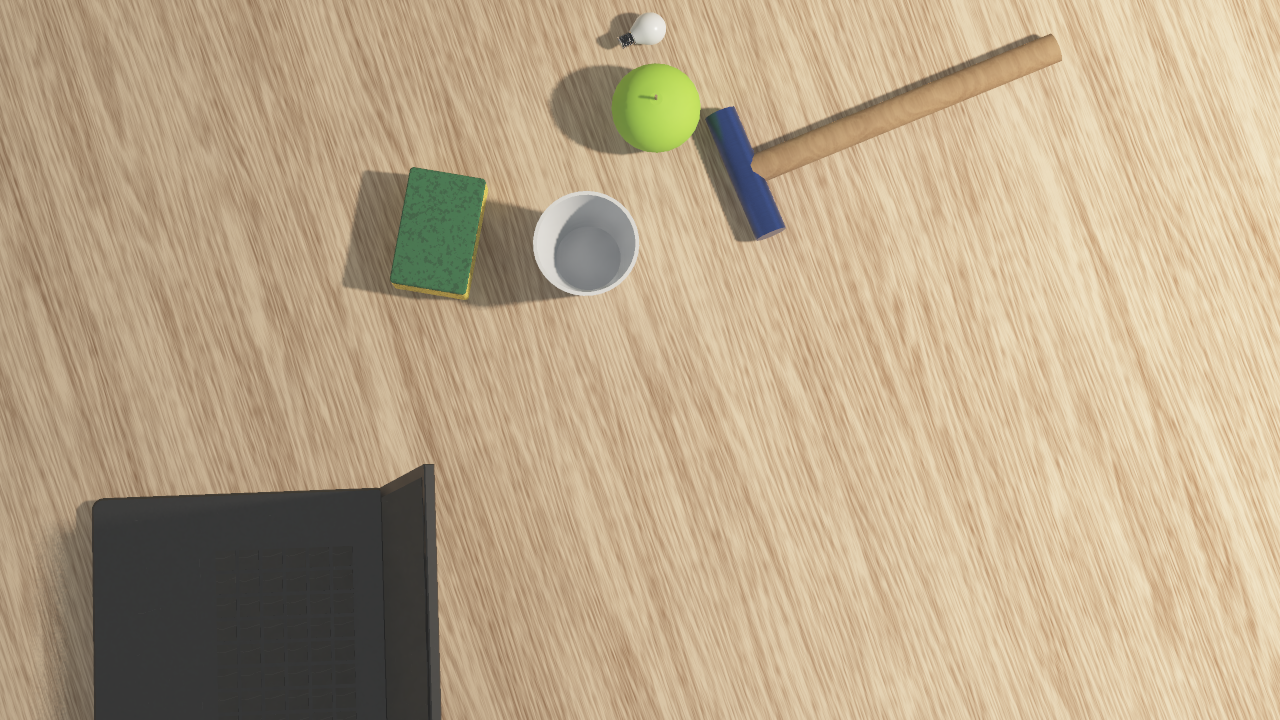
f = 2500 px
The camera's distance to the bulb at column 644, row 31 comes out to 6.8 ft.
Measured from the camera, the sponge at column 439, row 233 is 6.7 ft away.
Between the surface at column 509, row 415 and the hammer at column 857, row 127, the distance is 1.2 ft.
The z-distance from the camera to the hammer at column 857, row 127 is 6.7 ft.
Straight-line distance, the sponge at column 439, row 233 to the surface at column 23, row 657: 1.6 ft.
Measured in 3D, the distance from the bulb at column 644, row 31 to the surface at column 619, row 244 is 0.6 ft.
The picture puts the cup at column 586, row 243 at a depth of 6.8 ft.
